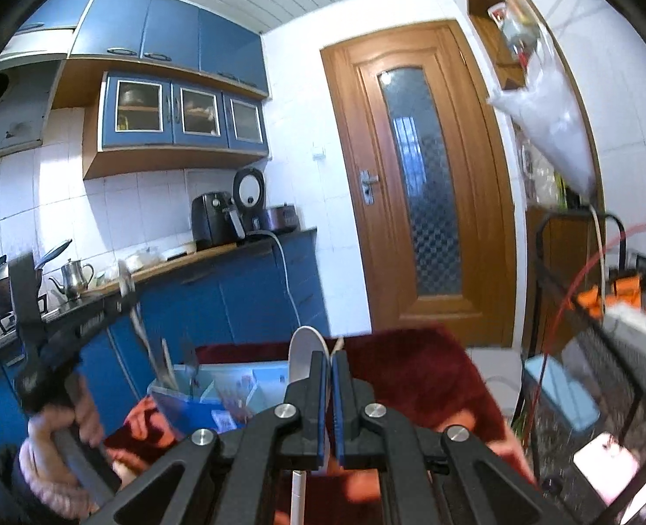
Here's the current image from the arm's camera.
what depth is the white spoon at column 304, row 349 at
a. 15 centimeters
b. 23 centimeters
-> a
For this image, determine the depth of the red cloth at column 413, row 372.
a. 21 centimeters
b. 13 centimeters
c. 7 centimeters
d. 36 centimeters
-> d
Let me know whether the spot at pixel column 263, row 254 is farther from the camera than 90 centimeters.
a. No
b. Yes
-> b
